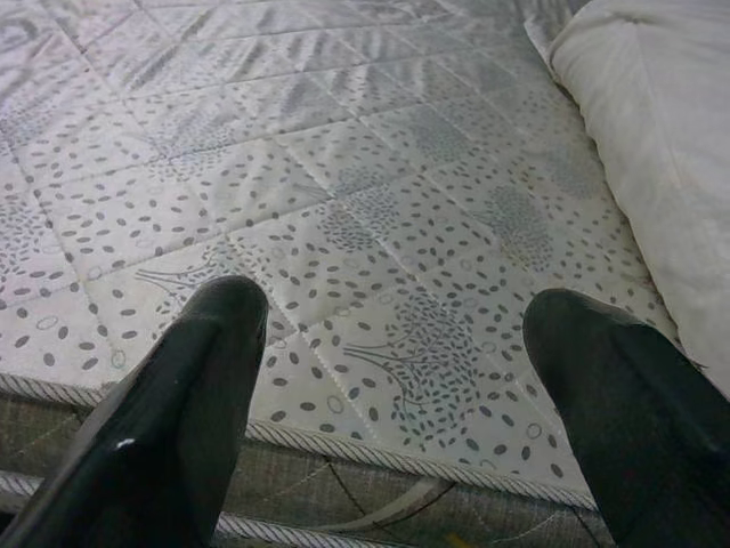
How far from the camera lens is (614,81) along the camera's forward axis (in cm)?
49.9

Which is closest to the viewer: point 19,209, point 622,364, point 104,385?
point 622,364

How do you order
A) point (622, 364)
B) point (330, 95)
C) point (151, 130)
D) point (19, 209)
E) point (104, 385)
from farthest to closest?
point (330, 95) → point (151, 130) → point (19, 209) → point (104, 385) → point (622, 364)

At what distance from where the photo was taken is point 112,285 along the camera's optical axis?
0.306 m

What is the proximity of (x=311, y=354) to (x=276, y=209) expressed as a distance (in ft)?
0.449

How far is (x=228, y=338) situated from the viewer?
78 millimetres

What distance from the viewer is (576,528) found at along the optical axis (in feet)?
0.899

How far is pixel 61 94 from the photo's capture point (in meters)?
0.433

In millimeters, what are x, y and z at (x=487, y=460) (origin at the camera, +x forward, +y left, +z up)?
(276, -69, -111)

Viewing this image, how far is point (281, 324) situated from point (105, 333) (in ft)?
0.349

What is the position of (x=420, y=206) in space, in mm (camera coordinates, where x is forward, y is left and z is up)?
(414, -43, 60)

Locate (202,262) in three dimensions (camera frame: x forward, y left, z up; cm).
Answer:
(33.1, 12.1, 0.8)

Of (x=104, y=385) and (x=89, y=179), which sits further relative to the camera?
(x=89, y=179)

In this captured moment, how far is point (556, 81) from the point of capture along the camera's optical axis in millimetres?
664

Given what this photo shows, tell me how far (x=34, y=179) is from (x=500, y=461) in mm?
391

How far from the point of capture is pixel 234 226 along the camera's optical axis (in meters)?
0.358

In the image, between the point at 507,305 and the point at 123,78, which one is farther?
the point at 123,78

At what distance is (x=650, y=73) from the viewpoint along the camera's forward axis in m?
0.457

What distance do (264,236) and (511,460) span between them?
0.231 metres

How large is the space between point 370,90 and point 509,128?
0.169 meters

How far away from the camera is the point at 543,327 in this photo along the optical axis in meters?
0.098

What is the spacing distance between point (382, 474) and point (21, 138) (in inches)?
15.42

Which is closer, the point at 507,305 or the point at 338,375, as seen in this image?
the point at 338,375
